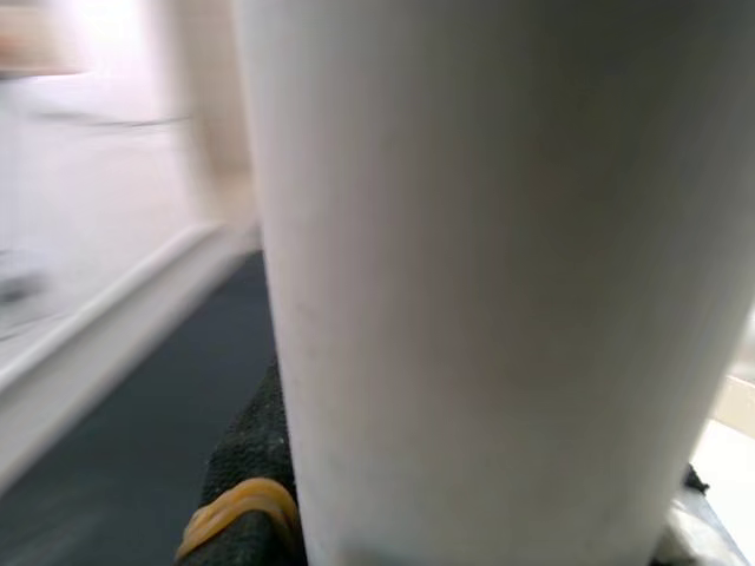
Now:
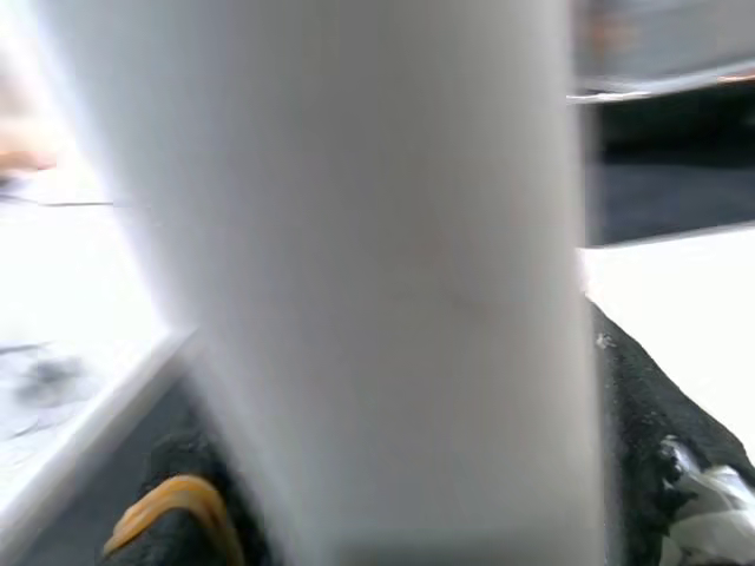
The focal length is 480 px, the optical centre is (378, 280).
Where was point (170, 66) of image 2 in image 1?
out of view
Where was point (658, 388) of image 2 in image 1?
on the gripper
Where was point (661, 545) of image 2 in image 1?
out of view
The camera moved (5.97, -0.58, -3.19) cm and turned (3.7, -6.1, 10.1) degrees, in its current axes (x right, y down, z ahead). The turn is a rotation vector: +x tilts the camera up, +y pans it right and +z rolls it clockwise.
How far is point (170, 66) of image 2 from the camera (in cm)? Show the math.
Match in image 1: out of view, so can't triangulate
Estimated depth ≈ 5.1 cm
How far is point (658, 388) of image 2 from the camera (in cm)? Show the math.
Match in image 1: it moves with the camera, so can't triangulate
Estimated depth ≈ 6.8 cm
